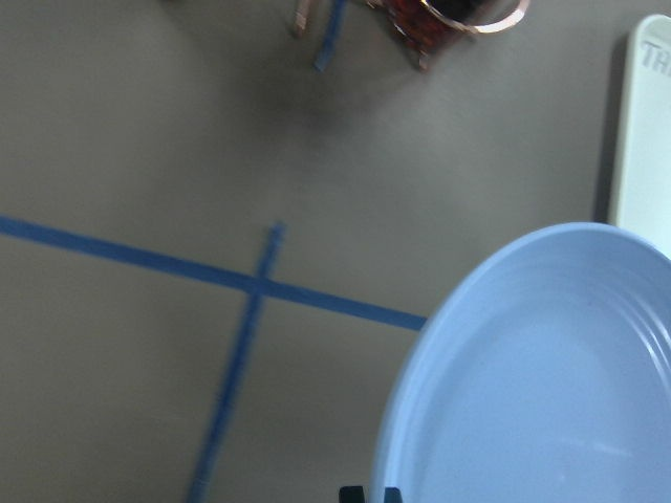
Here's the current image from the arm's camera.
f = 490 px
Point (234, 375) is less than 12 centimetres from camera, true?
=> nope
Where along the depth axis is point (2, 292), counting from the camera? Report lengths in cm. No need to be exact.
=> approximately 25 centimetres
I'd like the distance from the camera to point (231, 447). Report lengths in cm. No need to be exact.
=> approximately 28 centimetres
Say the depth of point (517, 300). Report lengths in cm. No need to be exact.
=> approximately 20 centimetres
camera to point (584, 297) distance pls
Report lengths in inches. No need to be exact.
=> approximately 9 inches
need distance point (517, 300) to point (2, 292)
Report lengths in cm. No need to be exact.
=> approximately 25 centimetres
